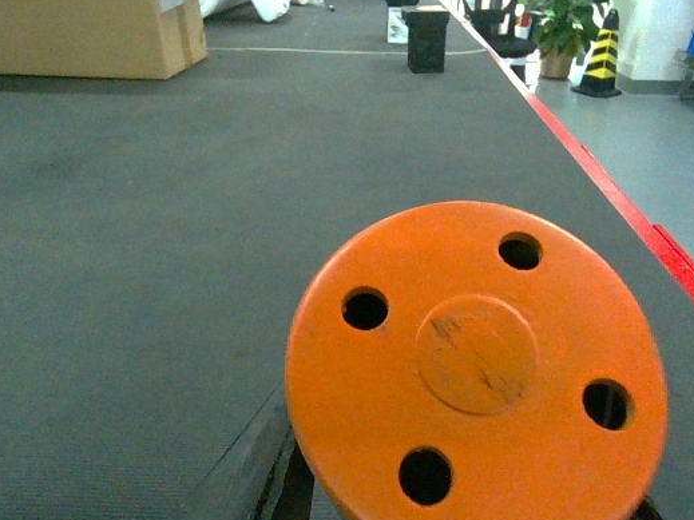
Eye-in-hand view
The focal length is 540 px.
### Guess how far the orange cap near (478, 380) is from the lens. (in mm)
Roughly 64 mm.

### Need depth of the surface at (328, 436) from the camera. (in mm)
The surface at (328, 436) sits about 66 mm away.

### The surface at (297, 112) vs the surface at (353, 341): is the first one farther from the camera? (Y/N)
Y

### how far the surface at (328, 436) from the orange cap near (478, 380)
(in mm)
That's roughly 19 mm.

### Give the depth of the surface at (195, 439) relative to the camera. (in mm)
356 mm, roughly.

